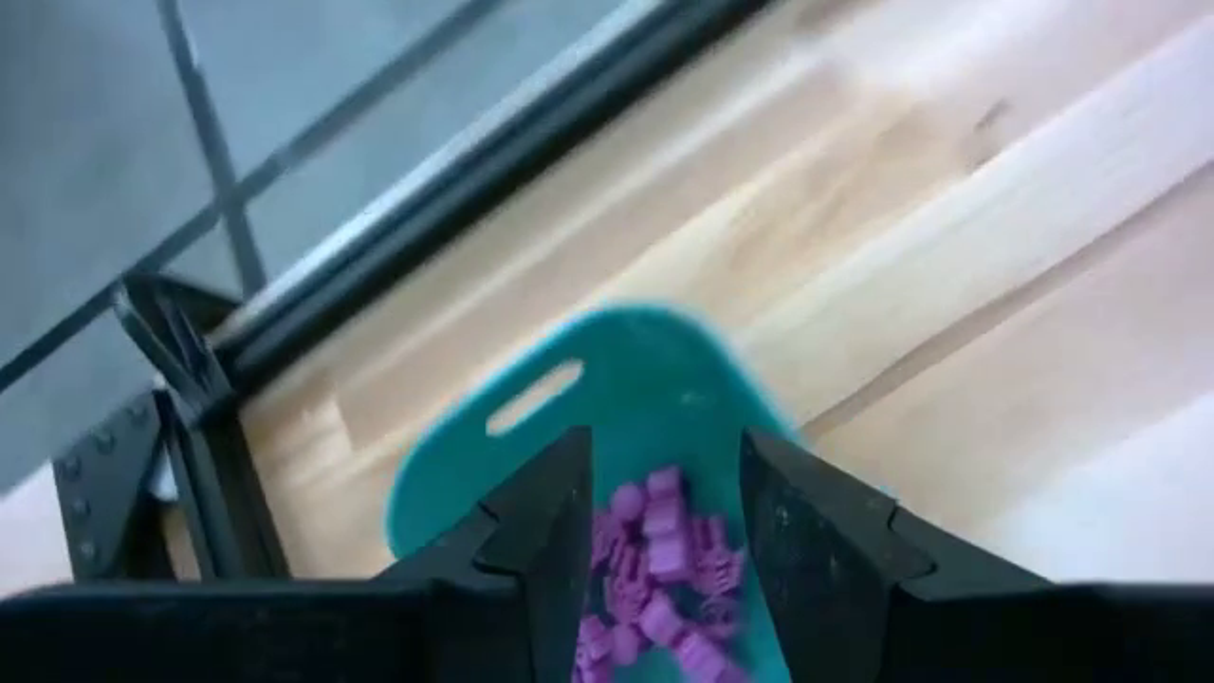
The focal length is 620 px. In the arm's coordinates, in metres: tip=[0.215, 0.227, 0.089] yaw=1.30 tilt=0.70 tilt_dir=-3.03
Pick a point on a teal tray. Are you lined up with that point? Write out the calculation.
Teal tray: pixel (626, 408)
Spot straight below the gripper: (735, 488)
Offset right in the picture ≈ -0.031 m
Offset up in the picture ≈ 0.026 m
Picture right, in the arm's axes = (cos(yaw), sin(yaw)) = (cos(1.30), sin(1.30)) = (0.267, 0.964)
Picture up, in the arm's axes = (-sin(yaw), cos(yaw)) = (-0.964, 0.267)
Move = offset right × picture right + offset up × picture up = -0.031 × (0.267, 0.964) + 0.026 × (-0.964, 0.267) = (-0.033, -0.023) m
New position = tip + move = (0.215, 0.227) + (-0.033, -0.023) = (0.182, 0.204) m
Length of the move = √((-0.033)² + (-0.023)²) = 0.040 m
Lined up (within 0.02 m)? 0.040 ≥ 0.02, so no
